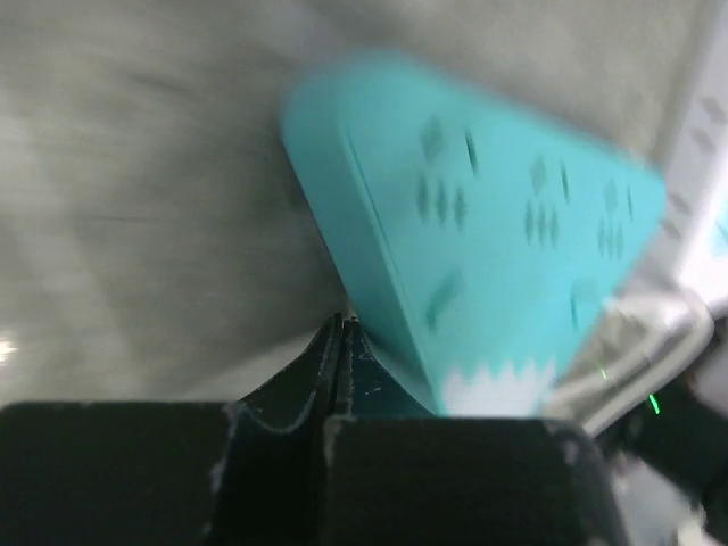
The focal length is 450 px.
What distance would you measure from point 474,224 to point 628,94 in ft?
0.390

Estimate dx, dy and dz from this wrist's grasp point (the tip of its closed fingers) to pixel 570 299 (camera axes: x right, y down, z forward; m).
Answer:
(0.079, -0.009, 0.006)

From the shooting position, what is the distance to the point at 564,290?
0.152m

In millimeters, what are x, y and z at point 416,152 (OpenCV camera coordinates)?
(13, -30, 107)

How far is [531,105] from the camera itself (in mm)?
160

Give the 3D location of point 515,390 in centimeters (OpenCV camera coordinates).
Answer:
(5.2, 3.9, 14.9)

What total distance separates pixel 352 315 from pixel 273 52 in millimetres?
87

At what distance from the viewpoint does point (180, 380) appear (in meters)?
0.136

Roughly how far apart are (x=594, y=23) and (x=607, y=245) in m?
0.080

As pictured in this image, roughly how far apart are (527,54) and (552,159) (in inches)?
1.68

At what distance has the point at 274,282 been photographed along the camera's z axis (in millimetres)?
138

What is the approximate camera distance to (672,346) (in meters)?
0.310

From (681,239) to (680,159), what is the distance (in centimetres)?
3.8

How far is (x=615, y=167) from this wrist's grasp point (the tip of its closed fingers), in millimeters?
111

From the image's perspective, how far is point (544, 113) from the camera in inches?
6.48

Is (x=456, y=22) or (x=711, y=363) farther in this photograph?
(x=711, y=363)

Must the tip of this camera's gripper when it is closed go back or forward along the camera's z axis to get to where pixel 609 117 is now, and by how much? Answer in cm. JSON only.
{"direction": "forward", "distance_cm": 3.5}

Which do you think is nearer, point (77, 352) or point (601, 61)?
point (77, 352)

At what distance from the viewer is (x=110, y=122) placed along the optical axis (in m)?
0.100

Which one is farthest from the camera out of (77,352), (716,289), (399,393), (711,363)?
(711,363)

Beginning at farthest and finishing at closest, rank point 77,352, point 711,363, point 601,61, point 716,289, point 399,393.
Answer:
1. point 711,363
2. point 716,289
3. point 601,61
4. point 77,352
5. point 399,393

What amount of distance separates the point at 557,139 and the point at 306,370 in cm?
10.2

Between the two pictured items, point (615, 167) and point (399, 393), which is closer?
point (399, 393)

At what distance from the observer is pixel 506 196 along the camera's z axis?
0.127m

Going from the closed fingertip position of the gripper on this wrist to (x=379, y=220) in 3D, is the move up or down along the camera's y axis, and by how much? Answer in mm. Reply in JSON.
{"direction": "up", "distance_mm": 31}

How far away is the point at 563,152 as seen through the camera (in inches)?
5.42

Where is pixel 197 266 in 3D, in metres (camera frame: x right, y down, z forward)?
(-0.046, -0.003, 0.124)
